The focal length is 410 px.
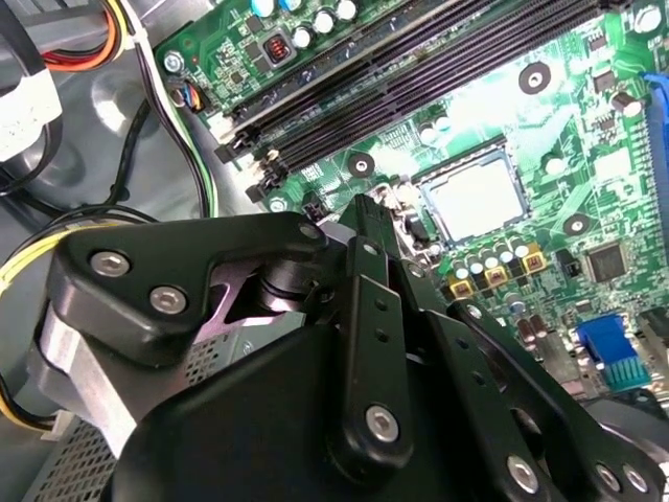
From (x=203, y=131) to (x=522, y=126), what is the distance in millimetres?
135

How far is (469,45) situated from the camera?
14.8 centimetres

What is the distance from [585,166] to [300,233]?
13.8cm

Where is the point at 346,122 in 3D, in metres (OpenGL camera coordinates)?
(0.005, 0.050, -0.165)

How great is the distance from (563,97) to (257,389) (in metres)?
0.161

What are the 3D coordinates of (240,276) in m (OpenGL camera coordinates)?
(-0.022, -0.007, -0.099)

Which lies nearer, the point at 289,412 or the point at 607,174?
the point at 289,412

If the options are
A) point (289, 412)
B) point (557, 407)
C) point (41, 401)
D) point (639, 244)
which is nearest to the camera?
point (289, 412)

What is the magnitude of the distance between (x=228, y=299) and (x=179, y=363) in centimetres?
2.7

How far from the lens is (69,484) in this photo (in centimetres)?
13.9

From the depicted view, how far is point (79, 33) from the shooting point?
0.407 ft

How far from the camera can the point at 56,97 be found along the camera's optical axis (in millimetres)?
109

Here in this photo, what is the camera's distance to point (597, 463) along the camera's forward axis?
8.1cm

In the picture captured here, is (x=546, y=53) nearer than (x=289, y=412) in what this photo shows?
No

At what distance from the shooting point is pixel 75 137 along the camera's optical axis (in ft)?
0.623

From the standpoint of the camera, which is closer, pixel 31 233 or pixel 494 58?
pixel 494 58

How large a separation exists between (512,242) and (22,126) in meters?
0.191

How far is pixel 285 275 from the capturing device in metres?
0.110

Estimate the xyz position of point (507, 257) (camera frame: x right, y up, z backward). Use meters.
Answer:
(0.082, -0.004, -0.196)

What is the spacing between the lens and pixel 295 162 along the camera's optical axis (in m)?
0.176

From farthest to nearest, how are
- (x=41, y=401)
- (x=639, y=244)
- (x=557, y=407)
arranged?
1. (x=639, y=244)
2. (x=41, y=401)
3. (x=557, y=407)

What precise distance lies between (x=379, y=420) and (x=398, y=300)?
0.039 metres

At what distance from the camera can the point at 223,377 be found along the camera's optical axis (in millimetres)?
67
